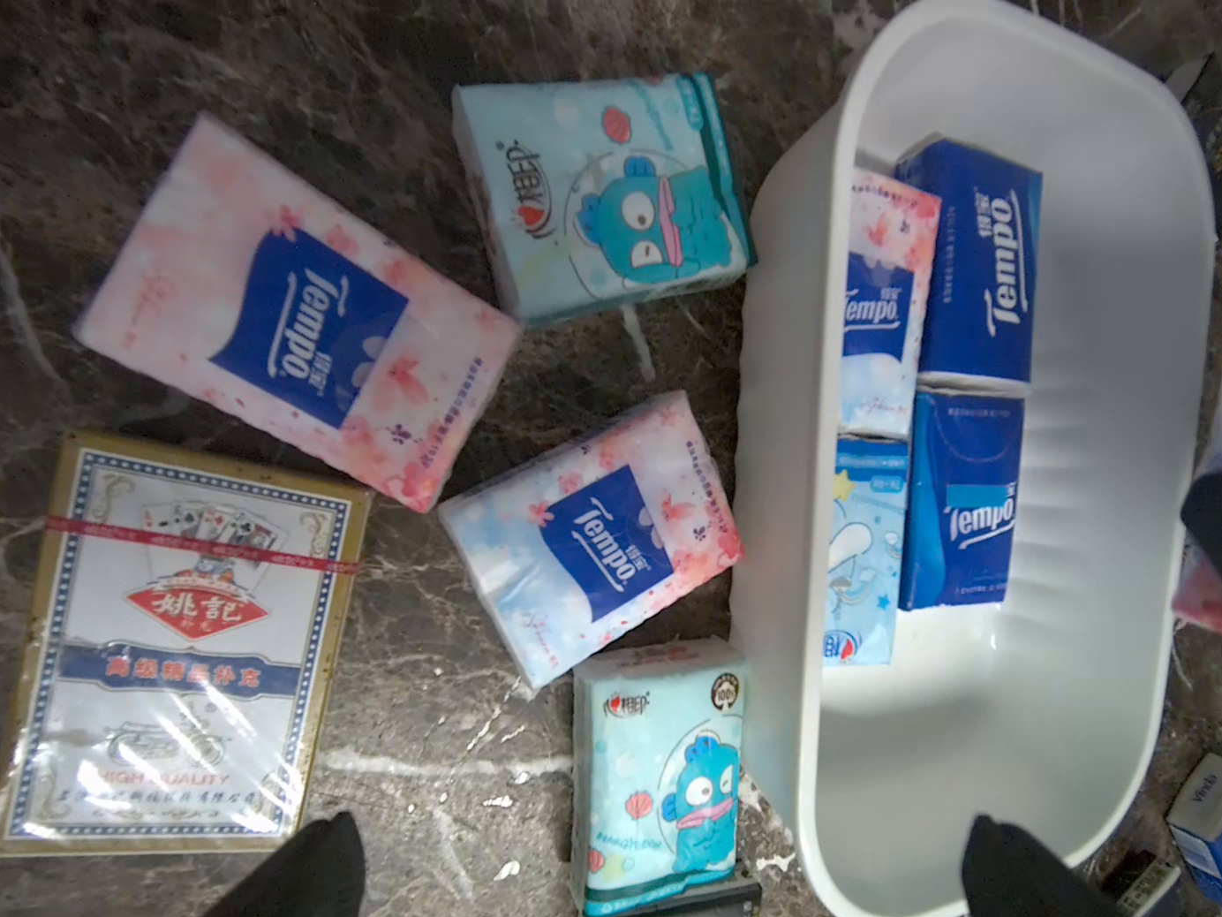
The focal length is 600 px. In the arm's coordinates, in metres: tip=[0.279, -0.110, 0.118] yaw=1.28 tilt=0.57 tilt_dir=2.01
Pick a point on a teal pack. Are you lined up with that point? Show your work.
Teal pack: at (659, 701)
Going straight down, the gripper lands at: (556, 686)
Offset right in the picture ~ 0.030 m
Offset up in the picture ~ -0.009 m
Picture right, in the arm's axes = (cos(yaw), sin(yaw)) = (cos(1.28), sin(1.28)) = (0.287, 0.958)
Picture up, in the arm's axes = (-sin(yaw), cos(yaw)) = (-0.958, 0.287)
Move = offset right * picture right + offset up * picture up = 0.030 * (0.287, 0.958) + (-0.009) * (-0.958, 0.287) = (0.017, 0.026) m
Goal = tip + move = (0.279, -0.110) + (0.017, 0.026) = (0.296, -0.084) m
Length of the move = sqrt(0.017**2 + 0.026**2) = 0.031 m
Lined up (within 0.02 m)? 0.031 >= 0.02, so no
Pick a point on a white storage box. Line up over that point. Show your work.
White storage box: at (1006, 716)
Going straight down, the gripper lands at: (556, 686)
Offset right in the picture ~ 0.197 m
Offset up in the picture ~ -0.047 m
Picture right, in the arm's axes = (cos(yaw), sin(yaw)) = (cos(1.28), sin(1.28)) = (0.287, 0.958)
Picture up, in the arm's axes = (-sin(yaw), cos(yaw)) = (-0.958, 0.287)
Move = offset right * picture right + offset up * picture up = 0.197 * (0.287, 0.958) + (-0.047) * (-0.958, 0.287) = (0.102, 0.175) m
Goal = tip + move = (0.279, -0.110) + (0.102, 0.175) = (0.381, 0.065) m
Length of the move = sqrt(0.102**2 + 0.175**2) = 0.203 m
Lined up before moving (within 0.02 m)? 0.203 >= 0.02, so no
